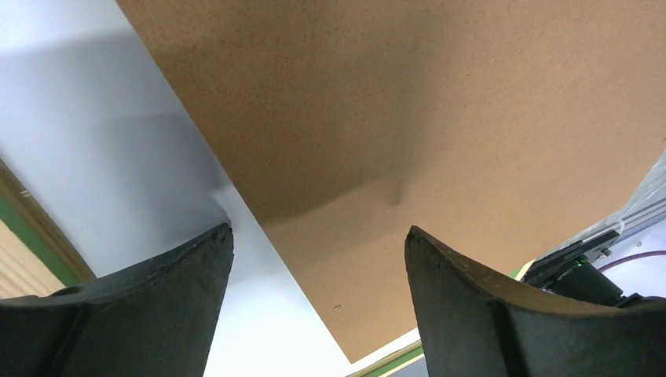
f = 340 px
Q1. How far forward of the tool tip is the brown backing board located at <459, 118>, along the tool axis? Reply in plain English.
A1. Along the gripper's pointing direction, the brown backing board located at <459, 118> lies ahead of the fingertips by 3.6 centimetres.

